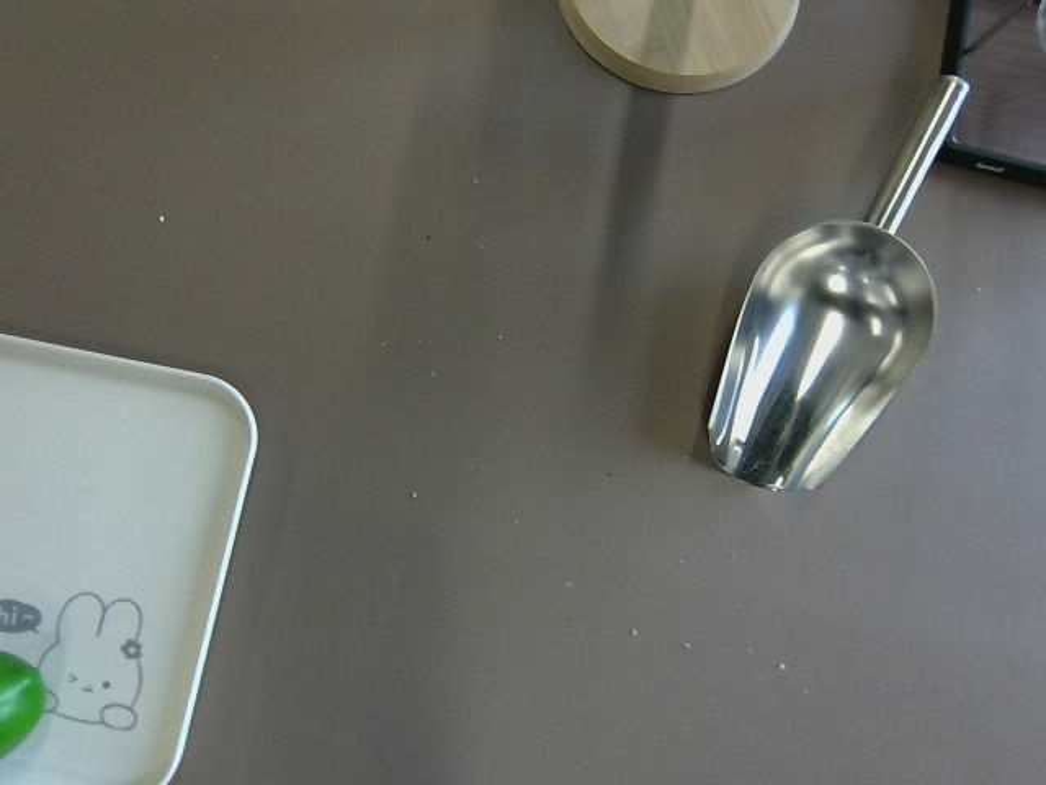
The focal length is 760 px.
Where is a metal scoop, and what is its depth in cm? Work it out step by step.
Position in the image: (834, 331)
Edge pixels: (753, 485), (957, 77)
Size in the image = sqrt((957 - 753)**2 + (485 - 77)**2) = 456 px
Real size ~ 25.3 cm
Depth = focal length * real size / size in the image = 760 * 25.3 / 456 = 42.2 cm
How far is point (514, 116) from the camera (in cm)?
44.3
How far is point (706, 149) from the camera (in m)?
0.45
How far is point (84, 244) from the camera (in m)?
0.42
